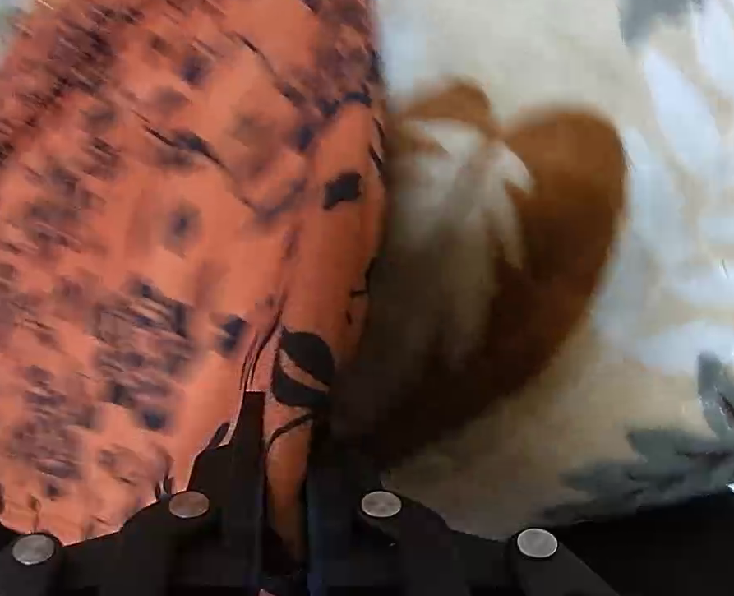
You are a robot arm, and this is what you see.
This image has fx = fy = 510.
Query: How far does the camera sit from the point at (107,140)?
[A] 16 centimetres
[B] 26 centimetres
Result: B
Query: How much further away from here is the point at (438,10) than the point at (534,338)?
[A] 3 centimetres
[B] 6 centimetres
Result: A
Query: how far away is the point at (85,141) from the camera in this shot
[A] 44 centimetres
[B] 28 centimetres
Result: B
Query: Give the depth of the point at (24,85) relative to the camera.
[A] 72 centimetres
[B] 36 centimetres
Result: B
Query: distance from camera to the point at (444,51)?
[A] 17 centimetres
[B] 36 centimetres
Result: A
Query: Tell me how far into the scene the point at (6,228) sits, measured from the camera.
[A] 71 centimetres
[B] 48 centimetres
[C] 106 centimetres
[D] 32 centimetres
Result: D
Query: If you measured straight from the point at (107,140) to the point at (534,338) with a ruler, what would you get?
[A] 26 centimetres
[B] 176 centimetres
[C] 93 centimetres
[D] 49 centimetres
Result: A
